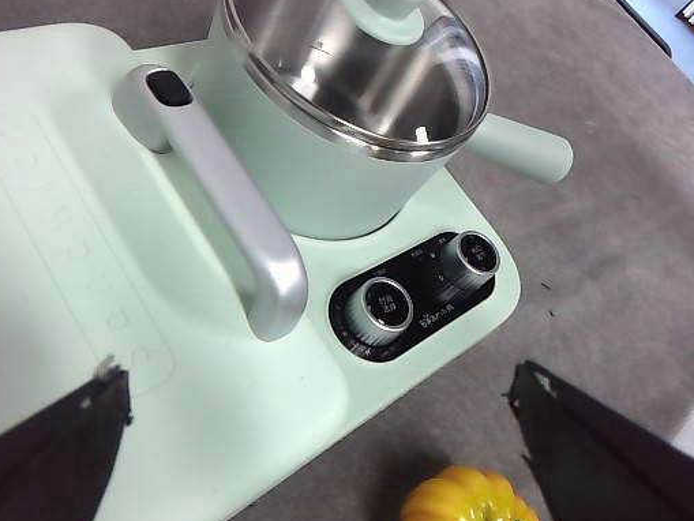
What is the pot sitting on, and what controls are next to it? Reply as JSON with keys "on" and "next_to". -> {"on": "mint-green appliance base", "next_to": "black panel with two dials"}
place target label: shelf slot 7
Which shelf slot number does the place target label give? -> slot 7
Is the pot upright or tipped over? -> upright
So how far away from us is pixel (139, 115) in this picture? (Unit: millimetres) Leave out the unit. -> 287
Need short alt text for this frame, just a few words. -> Mint-green cooking appliance with pot and dials
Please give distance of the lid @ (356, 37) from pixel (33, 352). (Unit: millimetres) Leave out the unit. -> 209
